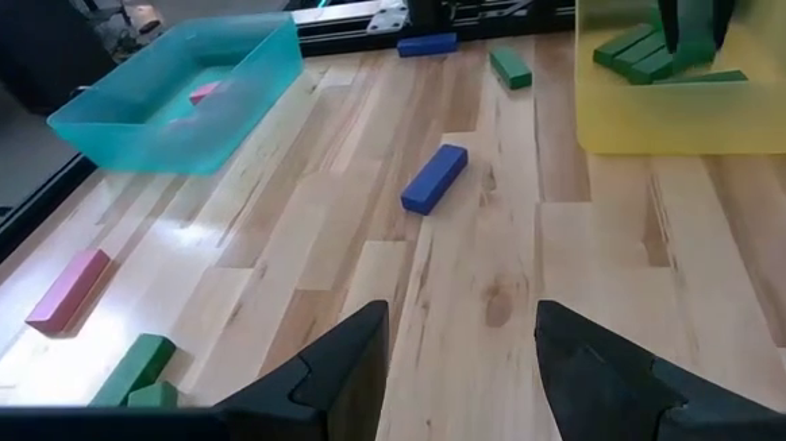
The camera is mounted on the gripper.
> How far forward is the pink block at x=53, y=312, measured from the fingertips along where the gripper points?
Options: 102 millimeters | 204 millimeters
204 millimeters
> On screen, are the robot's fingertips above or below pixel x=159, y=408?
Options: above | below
above
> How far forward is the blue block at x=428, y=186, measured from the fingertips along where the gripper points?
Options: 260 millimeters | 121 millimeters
260 millimeters
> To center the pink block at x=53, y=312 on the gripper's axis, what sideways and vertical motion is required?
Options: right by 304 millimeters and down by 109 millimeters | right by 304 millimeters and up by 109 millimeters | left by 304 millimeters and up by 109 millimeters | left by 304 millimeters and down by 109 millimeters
left by 304 millimeters and down by 109 millimeters
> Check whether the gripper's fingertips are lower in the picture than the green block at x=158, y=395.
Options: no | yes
no
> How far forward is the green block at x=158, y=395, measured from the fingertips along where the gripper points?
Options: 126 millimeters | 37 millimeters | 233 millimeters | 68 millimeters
126 millimeters
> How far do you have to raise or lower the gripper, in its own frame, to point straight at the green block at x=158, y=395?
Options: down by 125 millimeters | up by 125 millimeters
down by 125 millimeters
